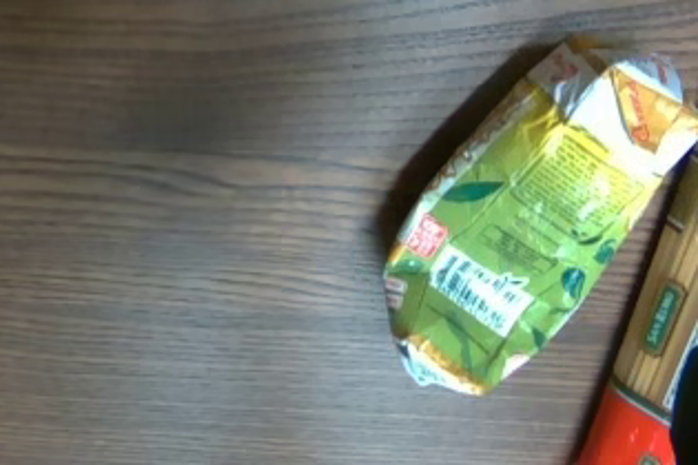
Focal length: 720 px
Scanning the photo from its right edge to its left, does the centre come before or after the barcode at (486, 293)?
After.
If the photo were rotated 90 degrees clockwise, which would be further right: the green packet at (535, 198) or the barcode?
The green packet.
